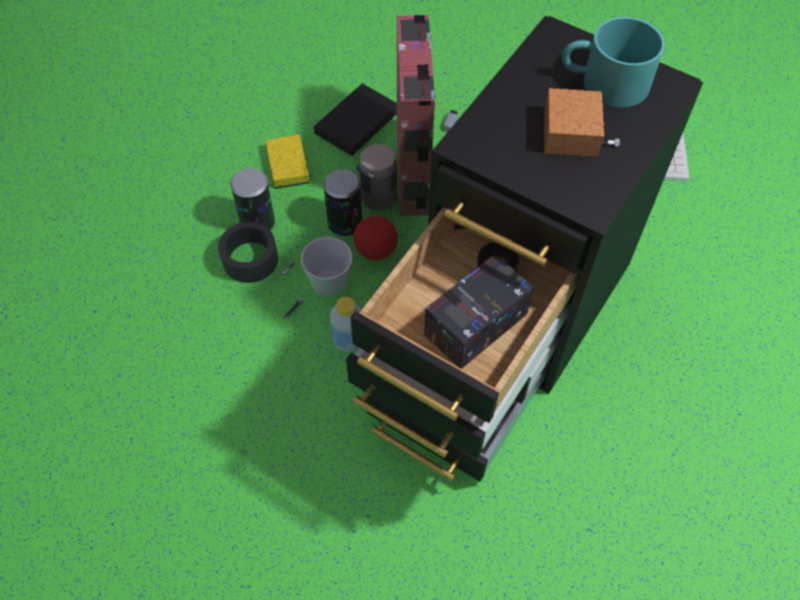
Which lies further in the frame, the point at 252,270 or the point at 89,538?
the point at 252,270

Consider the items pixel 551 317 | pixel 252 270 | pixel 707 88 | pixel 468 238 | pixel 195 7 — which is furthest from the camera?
pixel 195 7

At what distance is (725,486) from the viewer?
1369 mm

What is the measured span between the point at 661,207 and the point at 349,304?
65.9 cm

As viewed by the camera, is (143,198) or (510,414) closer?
(510,414)

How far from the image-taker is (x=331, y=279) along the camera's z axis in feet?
4.870

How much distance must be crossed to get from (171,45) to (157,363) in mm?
784

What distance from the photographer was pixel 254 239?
1.604 meters

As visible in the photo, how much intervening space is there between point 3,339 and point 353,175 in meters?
0.671

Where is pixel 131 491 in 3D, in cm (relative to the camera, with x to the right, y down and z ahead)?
(-42.1, 30.0, 136.1)

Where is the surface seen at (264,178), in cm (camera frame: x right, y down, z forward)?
(-24.0, -21.5, 153.8)

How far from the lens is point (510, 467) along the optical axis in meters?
1.384

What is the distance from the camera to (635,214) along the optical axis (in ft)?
4.161

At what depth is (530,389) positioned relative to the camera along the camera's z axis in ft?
4.516

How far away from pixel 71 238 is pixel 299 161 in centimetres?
44.9

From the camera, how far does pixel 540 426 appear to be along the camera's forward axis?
1.422 meters

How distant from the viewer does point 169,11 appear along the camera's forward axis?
1949mm
